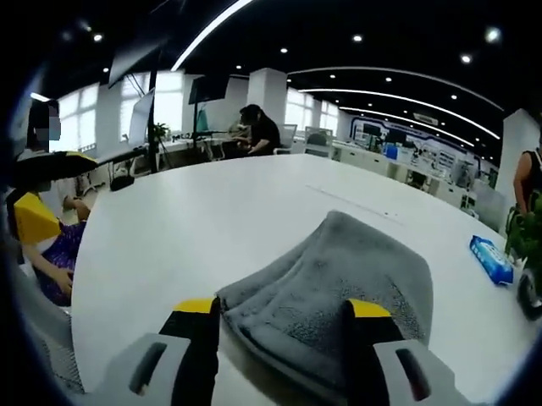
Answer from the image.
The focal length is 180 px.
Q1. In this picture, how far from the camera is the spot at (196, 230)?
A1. About 25.9 cm.

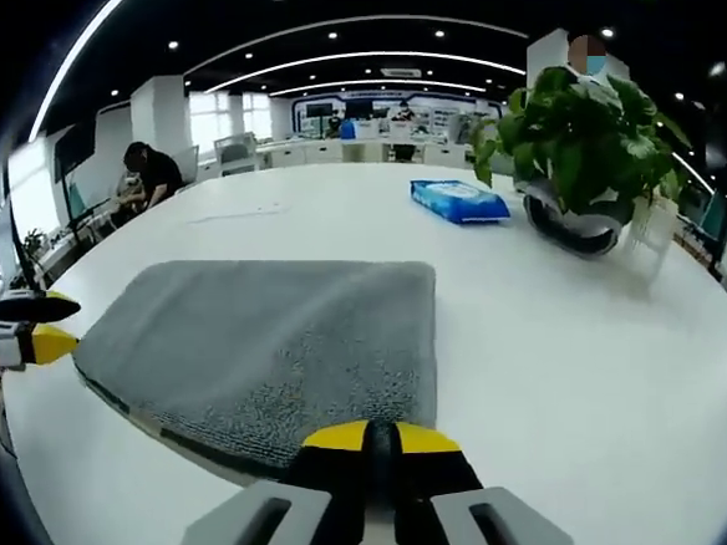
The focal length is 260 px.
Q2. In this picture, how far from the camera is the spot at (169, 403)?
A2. About 10.9 cm.

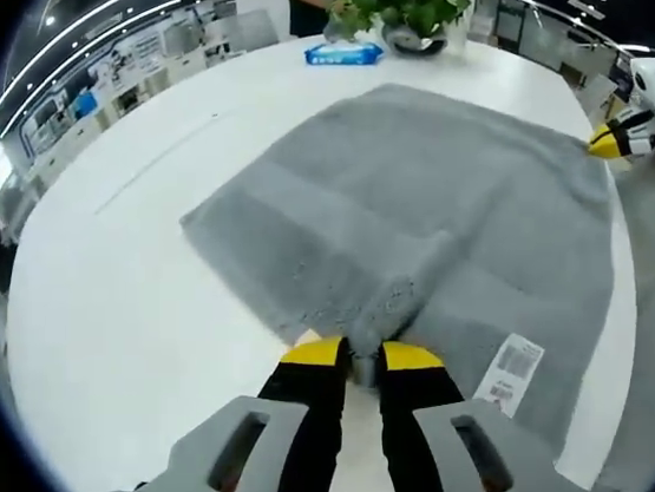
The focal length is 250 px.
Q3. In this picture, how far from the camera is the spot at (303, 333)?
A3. About 12.7 cm.

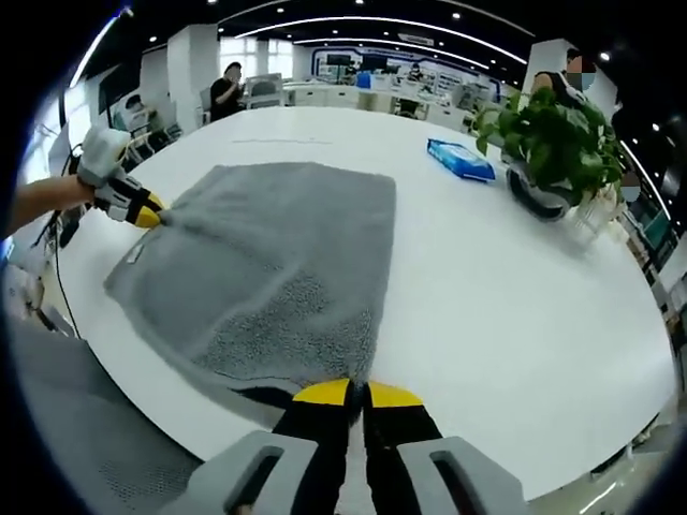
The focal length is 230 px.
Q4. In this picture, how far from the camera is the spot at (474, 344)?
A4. About 17.4 cm.

